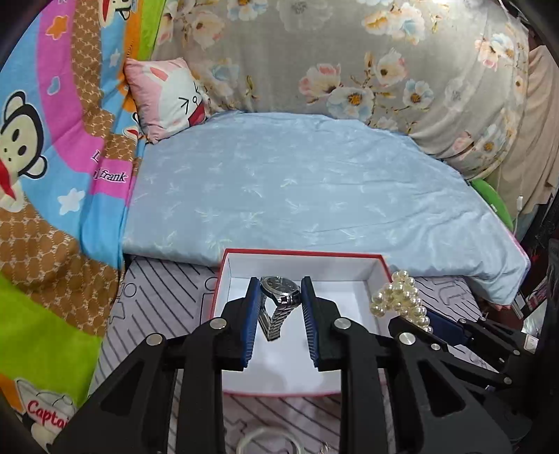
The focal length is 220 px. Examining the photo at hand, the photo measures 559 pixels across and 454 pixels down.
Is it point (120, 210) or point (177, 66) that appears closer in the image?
point (120, 210)

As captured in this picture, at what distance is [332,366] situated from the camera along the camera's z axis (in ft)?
0.21

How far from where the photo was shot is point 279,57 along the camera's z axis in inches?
27.29

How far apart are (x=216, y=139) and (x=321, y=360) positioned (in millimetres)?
712

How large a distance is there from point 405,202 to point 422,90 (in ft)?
2.33

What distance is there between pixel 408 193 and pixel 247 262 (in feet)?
1.59

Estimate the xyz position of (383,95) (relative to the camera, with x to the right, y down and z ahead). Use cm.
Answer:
(48.0, -60.6, 77.2)

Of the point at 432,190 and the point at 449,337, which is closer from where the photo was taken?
the point at 449,337

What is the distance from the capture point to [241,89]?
2.661ft

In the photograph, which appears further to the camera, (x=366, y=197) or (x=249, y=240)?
(x=366, y=197)

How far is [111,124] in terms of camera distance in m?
0.40

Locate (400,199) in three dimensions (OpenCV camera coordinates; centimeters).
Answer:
(31.3, -7.2, 49.2)

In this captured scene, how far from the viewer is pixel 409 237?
0.38 metres

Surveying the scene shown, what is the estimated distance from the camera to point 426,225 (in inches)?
16.57

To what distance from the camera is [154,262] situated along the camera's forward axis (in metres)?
0.32

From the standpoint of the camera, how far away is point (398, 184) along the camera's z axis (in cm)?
55.3

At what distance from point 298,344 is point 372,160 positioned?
2.092ft

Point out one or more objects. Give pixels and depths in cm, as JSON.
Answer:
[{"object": "red box", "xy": [303, 257], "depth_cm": 29.4}, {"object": "watch", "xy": [279, 288], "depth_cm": 12.5}]
